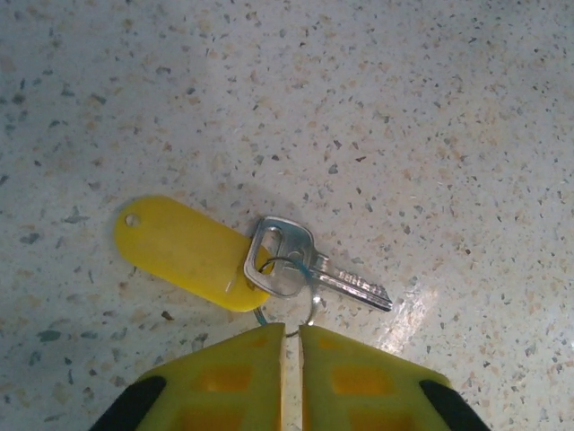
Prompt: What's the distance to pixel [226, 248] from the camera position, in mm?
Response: 104

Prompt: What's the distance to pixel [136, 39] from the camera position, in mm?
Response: 112

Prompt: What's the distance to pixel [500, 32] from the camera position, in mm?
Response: 161

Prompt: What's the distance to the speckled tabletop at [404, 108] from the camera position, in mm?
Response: 137

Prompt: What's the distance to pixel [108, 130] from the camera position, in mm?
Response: 105

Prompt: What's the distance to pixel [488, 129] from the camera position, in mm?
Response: 147

